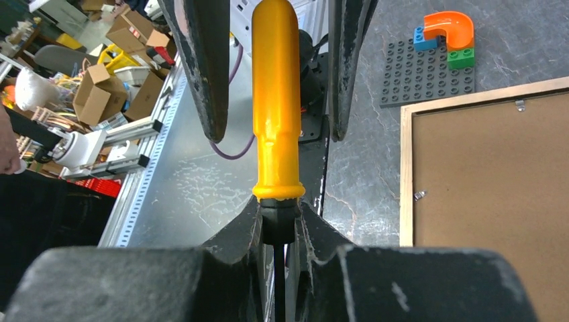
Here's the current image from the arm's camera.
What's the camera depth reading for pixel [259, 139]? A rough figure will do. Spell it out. ten centimetres
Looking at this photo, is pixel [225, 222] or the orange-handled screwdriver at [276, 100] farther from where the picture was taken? pixel [225, 222]
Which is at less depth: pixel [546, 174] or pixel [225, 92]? pixel [225, 92]
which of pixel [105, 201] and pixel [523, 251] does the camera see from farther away pixel [105, 201]
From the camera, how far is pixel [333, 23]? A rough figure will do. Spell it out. nine centimetres
